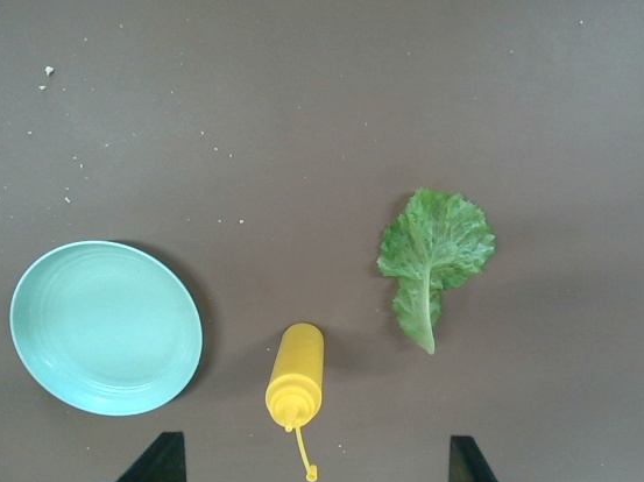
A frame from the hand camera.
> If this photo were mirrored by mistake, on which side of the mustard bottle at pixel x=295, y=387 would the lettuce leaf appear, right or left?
left
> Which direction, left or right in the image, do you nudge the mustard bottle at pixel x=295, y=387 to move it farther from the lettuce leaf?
left
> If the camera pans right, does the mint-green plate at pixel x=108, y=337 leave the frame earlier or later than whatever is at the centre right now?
earlier
